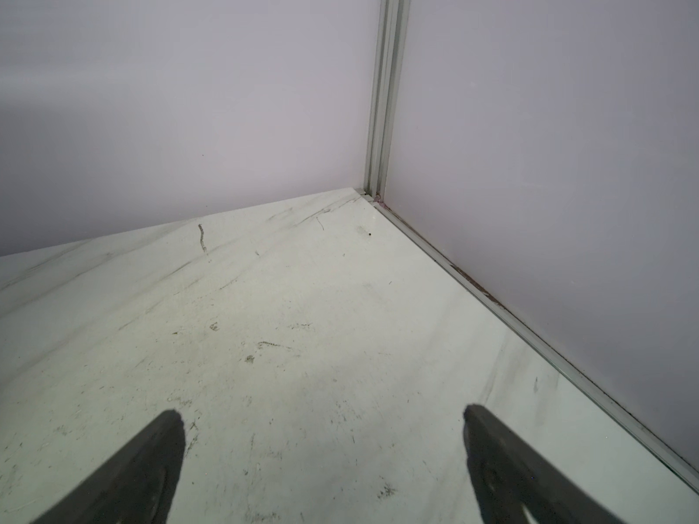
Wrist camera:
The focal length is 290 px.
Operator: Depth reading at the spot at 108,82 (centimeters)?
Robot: 32.6
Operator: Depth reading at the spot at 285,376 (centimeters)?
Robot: 26.1
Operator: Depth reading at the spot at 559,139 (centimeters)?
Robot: 31.2
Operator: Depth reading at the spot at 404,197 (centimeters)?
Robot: 54.5
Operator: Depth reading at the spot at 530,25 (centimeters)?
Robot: 30.7
